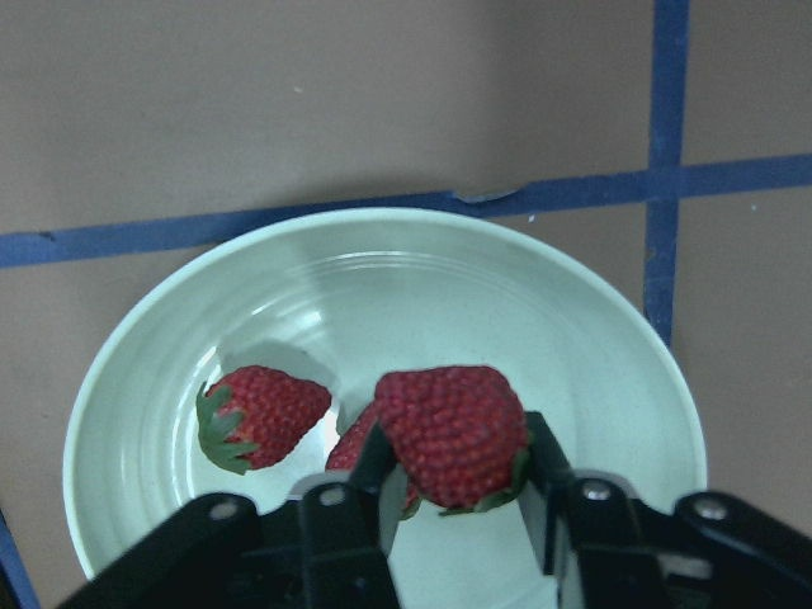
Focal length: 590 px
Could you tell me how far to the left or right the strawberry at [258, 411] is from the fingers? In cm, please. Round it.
6cm left
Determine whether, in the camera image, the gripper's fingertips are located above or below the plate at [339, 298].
below
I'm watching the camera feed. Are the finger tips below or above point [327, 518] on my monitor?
above
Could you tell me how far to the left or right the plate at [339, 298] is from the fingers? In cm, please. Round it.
4cm left
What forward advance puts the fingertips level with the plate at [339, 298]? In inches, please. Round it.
1in
